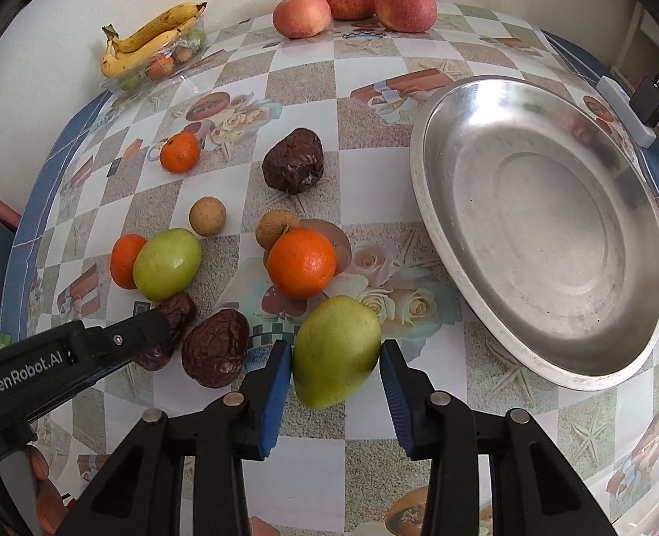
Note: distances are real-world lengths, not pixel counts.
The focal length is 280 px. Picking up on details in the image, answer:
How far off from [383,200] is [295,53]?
216mm

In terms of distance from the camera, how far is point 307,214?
0.560ft

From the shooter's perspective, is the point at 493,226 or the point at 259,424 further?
the point at 493,226

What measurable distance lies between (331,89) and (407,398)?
0.23m

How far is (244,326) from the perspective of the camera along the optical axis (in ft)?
0.46

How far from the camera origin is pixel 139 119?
0.25 metres

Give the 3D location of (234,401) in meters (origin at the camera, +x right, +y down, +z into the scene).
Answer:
(-0.030, 0.041, 0.074)

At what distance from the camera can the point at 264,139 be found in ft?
0.65

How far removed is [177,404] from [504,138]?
30.4 cm

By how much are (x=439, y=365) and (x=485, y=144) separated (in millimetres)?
160

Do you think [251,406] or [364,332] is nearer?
[251,406]

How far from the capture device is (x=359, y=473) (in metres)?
0.12

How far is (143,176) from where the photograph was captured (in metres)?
0.22

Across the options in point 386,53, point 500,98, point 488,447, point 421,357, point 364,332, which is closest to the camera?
point 488,447

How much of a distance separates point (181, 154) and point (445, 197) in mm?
197

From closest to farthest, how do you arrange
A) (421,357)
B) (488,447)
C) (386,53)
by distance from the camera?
1. (488,447)
2. (421,357)
3. (386,53)

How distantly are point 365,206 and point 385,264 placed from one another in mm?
39

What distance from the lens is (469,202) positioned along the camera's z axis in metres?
0.16

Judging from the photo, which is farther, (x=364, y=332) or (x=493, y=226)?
(x=493, y=226)

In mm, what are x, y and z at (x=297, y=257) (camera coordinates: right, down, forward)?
(-15, -5, 128)

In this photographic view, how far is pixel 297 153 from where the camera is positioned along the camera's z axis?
15.0cm

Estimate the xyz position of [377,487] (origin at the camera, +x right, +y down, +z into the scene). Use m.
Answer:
(0.026, 0.117, 0.112)

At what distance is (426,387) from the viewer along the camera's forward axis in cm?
8.3
